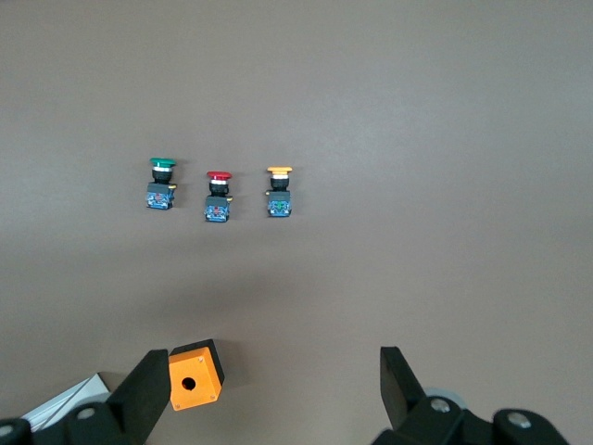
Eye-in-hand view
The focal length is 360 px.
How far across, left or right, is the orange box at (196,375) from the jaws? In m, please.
I'd say 0.143 m left.

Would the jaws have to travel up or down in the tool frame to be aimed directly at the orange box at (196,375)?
You'd move down.

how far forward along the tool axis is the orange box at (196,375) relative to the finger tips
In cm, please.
36.5 cm forward.

